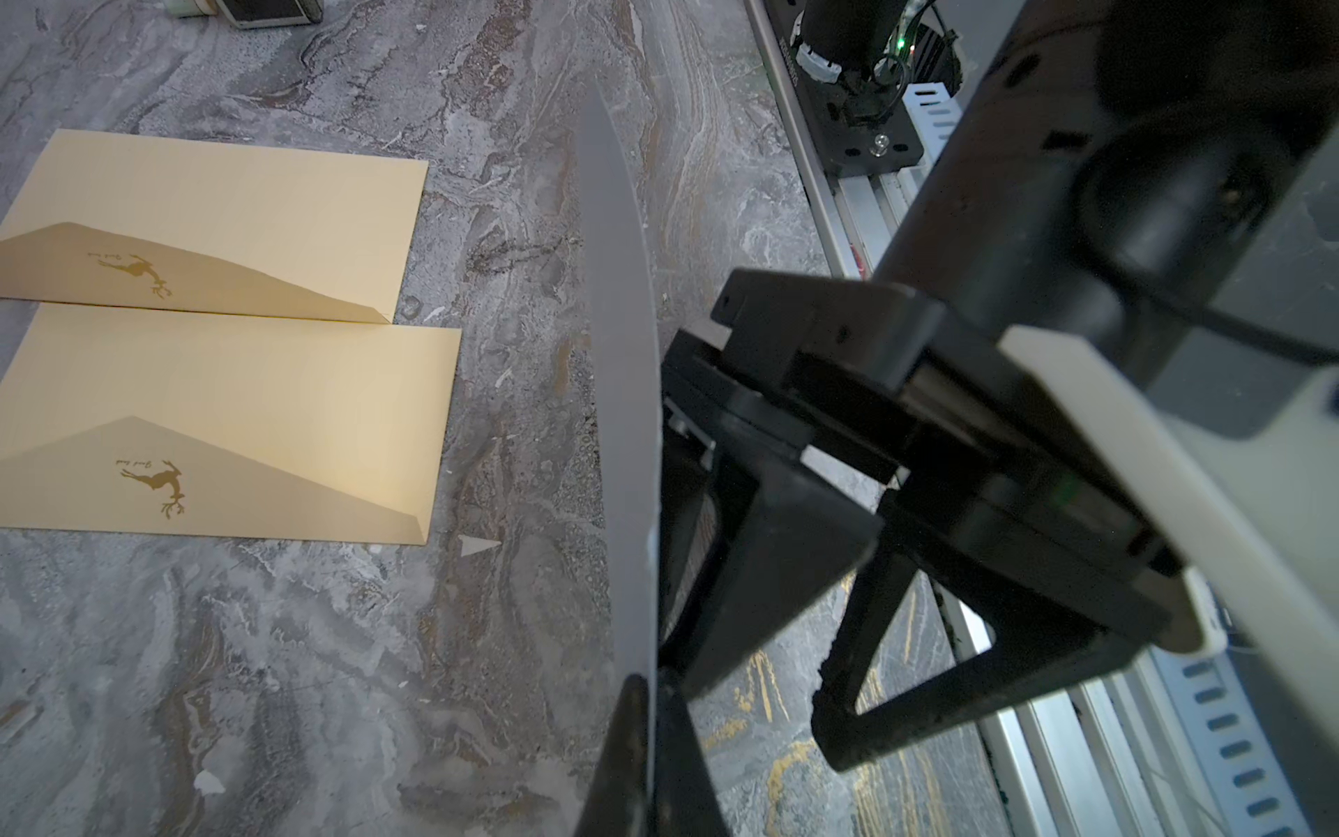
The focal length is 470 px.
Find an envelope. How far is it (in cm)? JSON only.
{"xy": [174, 408], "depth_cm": 23.4}
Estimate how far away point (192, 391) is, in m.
0.238
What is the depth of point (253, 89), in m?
0.300
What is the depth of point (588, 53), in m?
0.331
